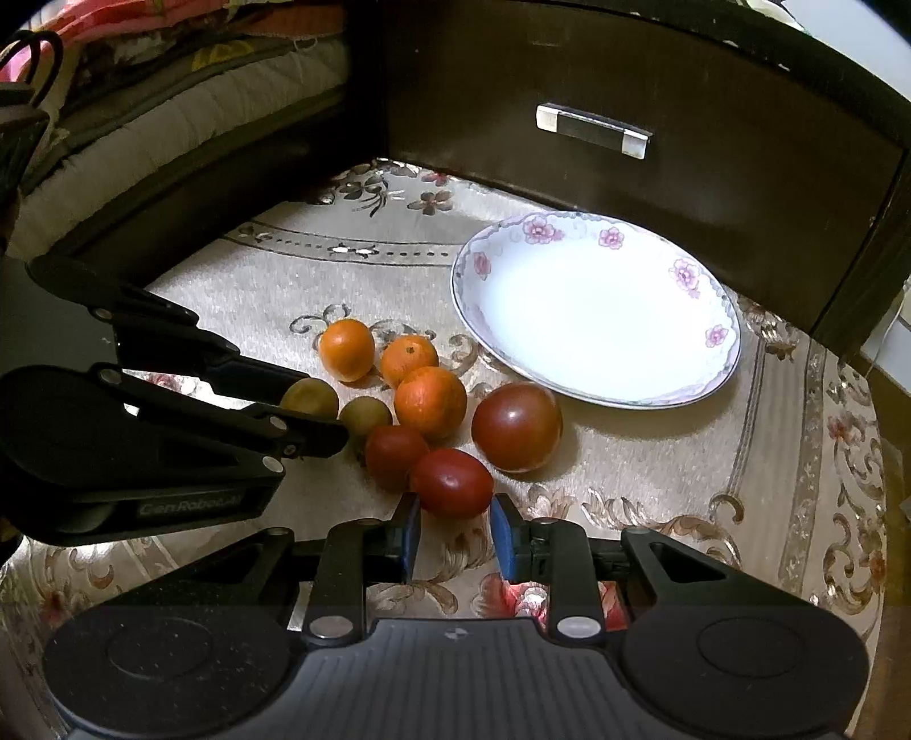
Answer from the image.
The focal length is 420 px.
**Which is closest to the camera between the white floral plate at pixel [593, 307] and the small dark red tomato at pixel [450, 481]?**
small dark red tomato

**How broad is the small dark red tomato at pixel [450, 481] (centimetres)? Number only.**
3.1

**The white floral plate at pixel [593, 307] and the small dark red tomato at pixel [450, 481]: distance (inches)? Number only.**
6.6

